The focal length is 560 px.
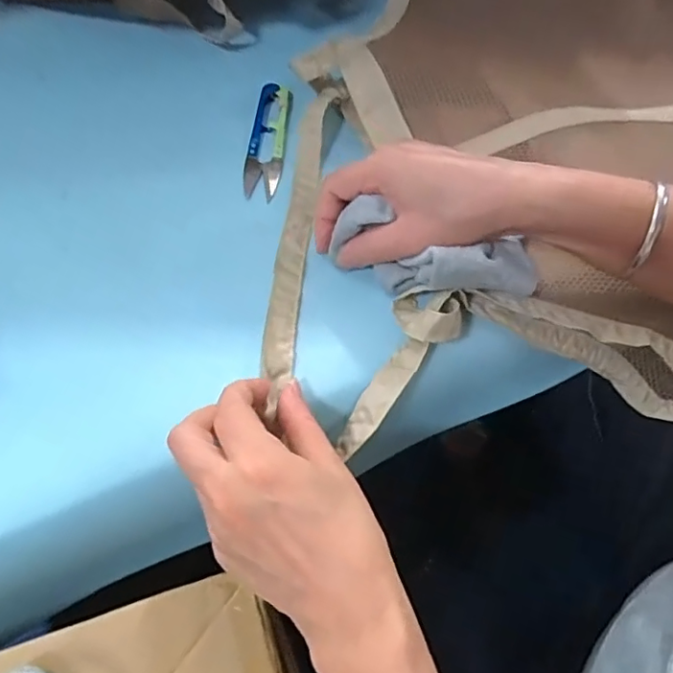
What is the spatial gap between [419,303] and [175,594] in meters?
0.222

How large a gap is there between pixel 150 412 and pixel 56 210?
15.8 cm

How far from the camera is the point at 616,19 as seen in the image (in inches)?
21.34

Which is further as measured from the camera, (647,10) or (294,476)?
(647,10)

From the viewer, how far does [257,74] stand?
468 millimetres

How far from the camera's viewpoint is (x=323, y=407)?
33.4 cm

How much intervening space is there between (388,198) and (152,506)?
22.6cm

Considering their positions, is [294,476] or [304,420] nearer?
[294,476]

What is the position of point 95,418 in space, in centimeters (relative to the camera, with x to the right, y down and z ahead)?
(-14.0, 4.8, 32.7)

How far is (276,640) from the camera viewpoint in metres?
0.295

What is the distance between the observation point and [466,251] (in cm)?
32.2

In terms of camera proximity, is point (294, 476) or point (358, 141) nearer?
point (294, 476)

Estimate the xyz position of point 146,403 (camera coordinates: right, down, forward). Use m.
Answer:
(-0.114, 0.040, 0.336)

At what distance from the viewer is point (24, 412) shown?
319 millimetres

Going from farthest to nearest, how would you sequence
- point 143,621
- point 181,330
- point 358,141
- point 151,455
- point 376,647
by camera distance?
point 358,141 > point 181,330 > point 151,455 > point 143,621 > point 376,647

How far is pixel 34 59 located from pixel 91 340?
0.263 m

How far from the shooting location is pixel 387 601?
0.249 meters

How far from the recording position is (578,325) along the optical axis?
345mm

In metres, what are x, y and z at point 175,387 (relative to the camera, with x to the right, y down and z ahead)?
(-0.098, 0.031, 0.344)

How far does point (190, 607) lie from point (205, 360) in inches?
5.47

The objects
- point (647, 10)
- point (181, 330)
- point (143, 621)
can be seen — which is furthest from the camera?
point (647, 10)

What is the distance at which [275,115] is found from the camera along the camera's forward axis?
44.5cm

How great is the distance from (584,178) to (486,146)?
0.382 ft
